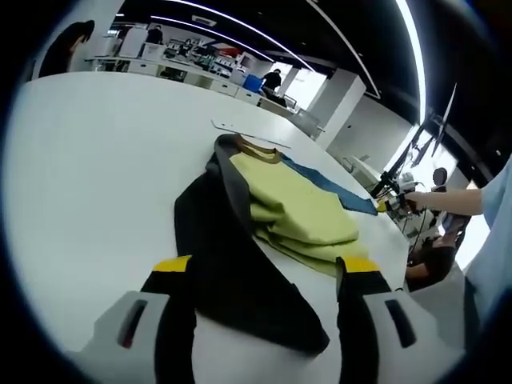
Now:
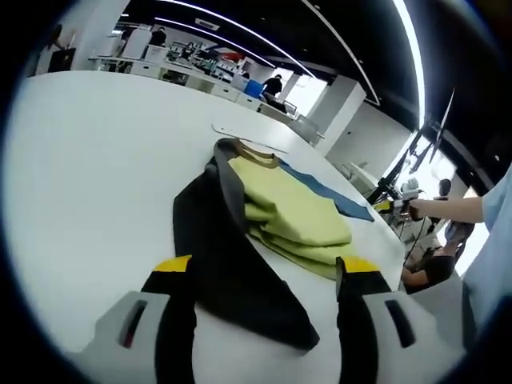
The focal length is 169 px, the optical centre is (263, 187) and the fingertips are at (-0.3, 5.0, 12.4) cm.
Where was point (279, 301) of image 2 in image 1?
[287, 305]
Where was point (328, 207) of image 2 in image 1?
[332, 202]
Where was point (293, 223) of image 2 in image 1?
[300, 222]
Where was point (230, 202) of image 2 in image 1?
[235, 202]
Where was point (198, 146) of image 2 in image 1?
[198, 143]
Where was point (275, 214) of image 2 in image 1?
[283, 215]
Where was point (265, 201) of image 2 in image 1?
[271, 200]
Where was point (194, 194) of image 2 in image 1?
[196, 194]
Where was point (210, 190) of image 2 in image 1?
[213, 190]
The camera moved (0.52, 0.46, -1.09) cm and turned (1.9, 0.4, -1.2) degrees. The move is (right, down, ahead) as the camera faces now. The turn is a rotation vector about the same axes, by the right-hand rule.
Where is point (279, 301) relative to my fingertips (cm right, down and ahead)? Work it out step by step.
In image 1: (287, 305)
Lens distortion: too large to triangulate
Estimated depth: about 12.9 cm
Right of the camera: about 1.4 cm
Down from the camera: about 10.4 cm
From the fingertips = (right, down, depth) - fingertips = (1.4, 10.4, 12.9) - (-0.3, 5.0, 12.4) = (1.7, 5.4, 0.5) cm
Would closing now pinch that exact spot? no
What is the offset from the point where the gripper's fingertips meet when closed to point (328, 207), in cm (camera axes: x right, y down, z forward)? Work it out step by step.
In image 1: (332, 202)
Lens distortion: small
Without the rotation = (332, 202) rotated by (-1.9, -0.4, 1.2) degrees = (330, 209)
Disparity in x = 330 - 328 = 2 px, too small to triangulate
Estimated depth: about 34.6 cm
Right of the camera: about 14.0 cm
Down from the camera: about 4.3 cm
From the fingertips = (right, down, depth) - fingertips = (14.0, 4.3, 34.6) - (-0.3, 5.0, 12.4) = (14.3, -0.7, 22.2) cm
Would closing now pinch that exact spot? no
